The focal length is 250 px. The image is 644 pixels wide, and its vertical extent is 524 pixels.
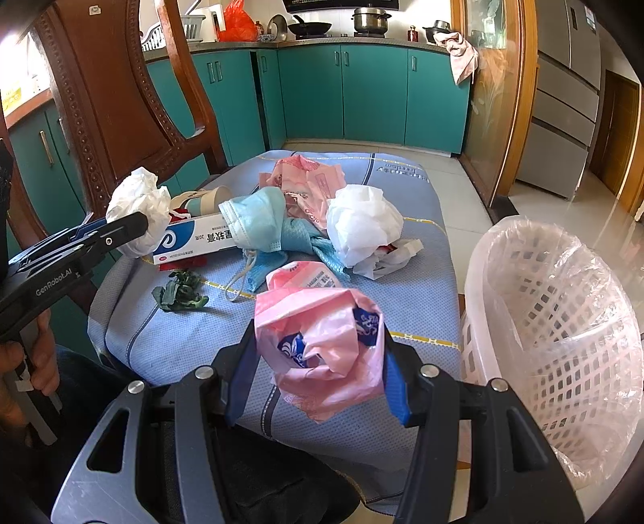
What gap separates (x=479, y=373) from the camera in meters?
0.115

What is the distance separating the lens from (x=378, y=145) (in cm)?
156.0

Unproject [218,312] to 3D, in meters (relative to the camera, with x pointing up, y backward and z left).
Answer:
(-0.047, -0.217, 0.095)

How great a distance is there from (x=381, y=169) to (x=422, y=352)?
30.8 cm

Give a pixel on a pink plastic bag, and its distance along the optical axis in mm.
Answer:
[322, 343], 93 mm

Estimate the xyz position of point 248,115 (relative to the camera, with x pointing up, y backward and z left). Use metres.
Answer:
(0.777, -1.111, 0.376)

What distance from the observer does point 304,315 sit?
10.1 cm

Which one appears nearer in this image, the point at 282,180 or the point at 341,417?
the point at 341,417

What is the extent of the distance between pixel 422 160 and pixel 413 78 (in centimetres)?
56.2

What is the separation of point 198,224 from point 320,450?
0.244 m

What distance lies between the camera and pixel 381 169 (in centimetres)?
38.3

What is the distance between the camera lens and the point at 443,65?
3.325ft

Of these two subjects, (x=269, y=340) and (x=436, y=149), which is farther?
(x=436, y=149)

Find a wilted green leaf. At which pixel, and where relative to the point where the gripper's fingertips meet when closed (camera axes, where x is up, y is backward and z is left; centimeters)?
[181, 292], offset (0.6, -9.1, 13.9)

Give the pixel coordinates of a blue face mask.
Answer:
(258, 218)

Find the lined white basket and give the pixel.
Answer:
(564,315)

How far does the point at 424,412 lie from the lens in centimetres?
6.1

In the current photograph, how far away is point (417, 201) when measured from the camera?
0.316 m

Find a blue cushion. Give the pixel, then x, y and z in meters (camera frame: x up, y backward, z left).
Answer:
[403, 290], at (-0.026, -0.217, -0.076)

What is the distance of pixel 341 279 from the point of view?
0.232 m

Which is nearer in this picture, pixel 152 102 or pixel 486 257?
pixel 486 257

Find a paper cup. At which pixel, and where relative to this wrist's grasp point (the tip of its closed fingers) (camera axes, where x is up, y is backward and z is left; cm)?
(205, 202), offset (11.2, -15.3, 14.4)
